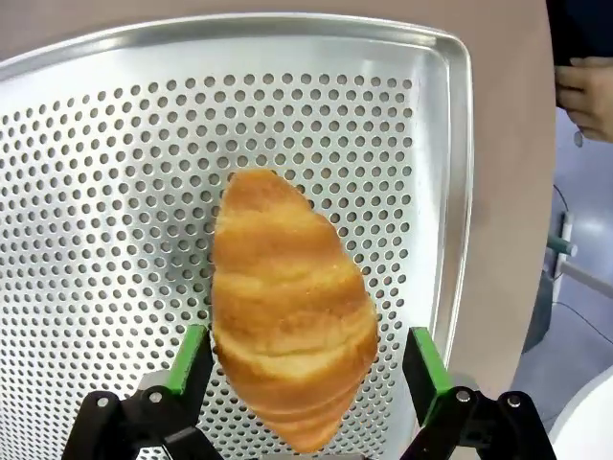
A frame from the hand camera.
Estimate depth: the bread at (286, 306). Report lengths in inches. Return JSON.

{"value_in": 4.6}

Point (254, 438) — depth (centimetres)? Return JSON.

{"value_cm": 18.4}

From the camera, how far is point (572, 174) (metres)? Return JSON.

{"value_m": 1.287}

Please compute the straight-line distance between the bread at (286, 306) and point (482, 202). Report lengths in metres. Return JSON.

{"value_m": 0.125}

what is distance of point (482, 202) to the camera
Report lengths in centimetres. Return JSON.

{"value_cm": 17.4}

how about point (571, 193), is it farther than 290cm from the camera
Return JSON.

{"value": false}

